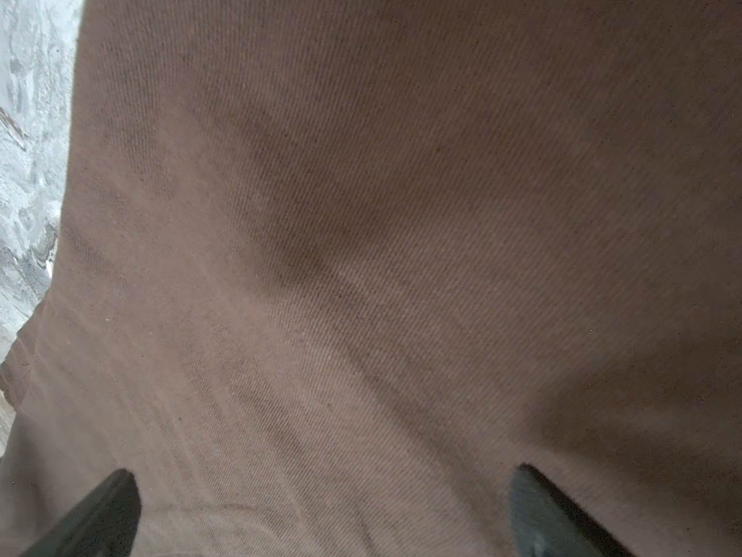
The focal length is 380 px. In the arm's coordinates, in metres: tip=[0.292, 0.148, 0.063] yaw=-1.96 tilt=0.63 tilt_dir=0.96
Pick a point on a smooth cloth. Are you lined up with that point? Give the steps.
Smooth cloth: pixel (476, 208)
Going straight down, the gripper lands at: (384, 402)
Offset right in the image ≈ 0.020 m
Offset up in the image ≈ 0.061 m
Image right, in the arm's axes = (cos(yaw), sin(yaw)) = (cos(-1.96), sin(-1.96)) = (-0.379, -0.925)
Image up, in the arm's axes = (-sin(yaw), cos(yaw)) = (0.925, -0.379)
Move = offset right × image right + offset up × image up = 0.020 × (-0.379, -0.925) + 0.061 × (0.925, -0.379) = (0.049, -0.042) m
New position = tip + move = (0.292, 0.148) + (0.049, -0.042) = (0.341, 0.106) m
Distance to move = √(0.049² + (-0.042)²) = 0.065 m
Lined up (within 0.02 m)? 0.065 ≥ 0.02, so no
